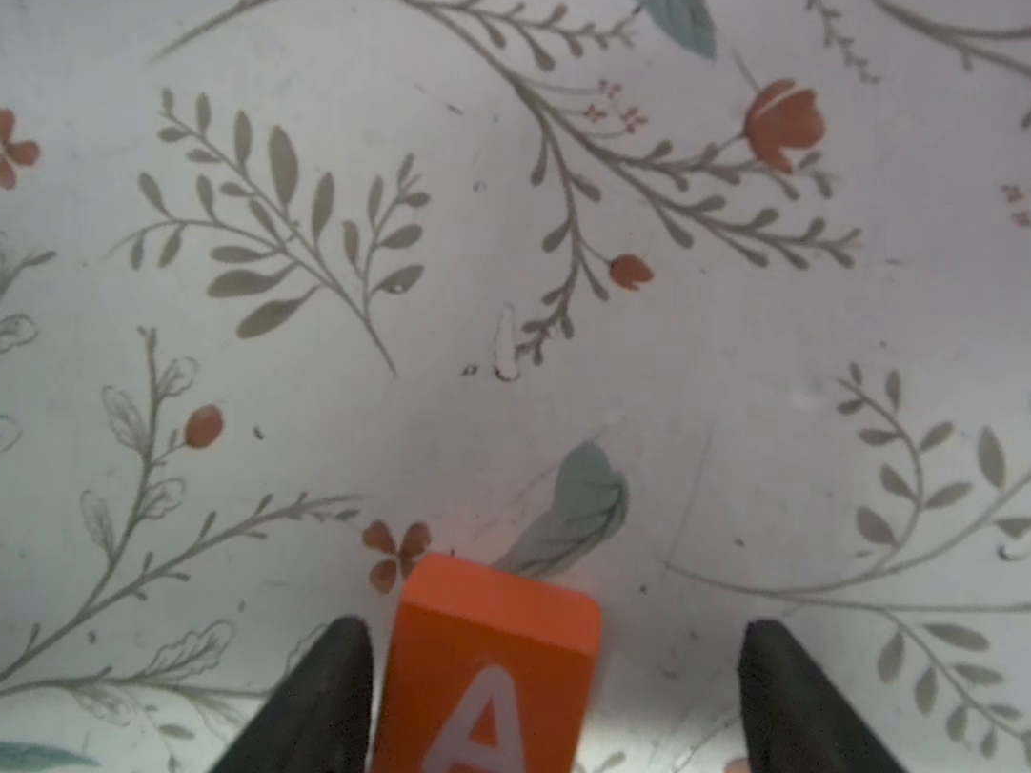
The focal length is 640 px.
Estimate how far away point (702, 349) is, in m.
0.100
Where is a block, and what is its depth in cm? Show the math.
Position in the image: (497, 639)
Edges: (384, 682), (581, 724)
Apparent size = √((581 − 384)² + (724 − 682)²) = 201 px
True size ≈ 2.8 cm
Distance = focal length × true size ÷ apparent size = 640 × 2.8 ÷ 201 = 8.9 cm
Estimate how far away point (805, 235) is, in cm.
9.7
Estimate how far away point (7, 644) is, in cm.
11.6
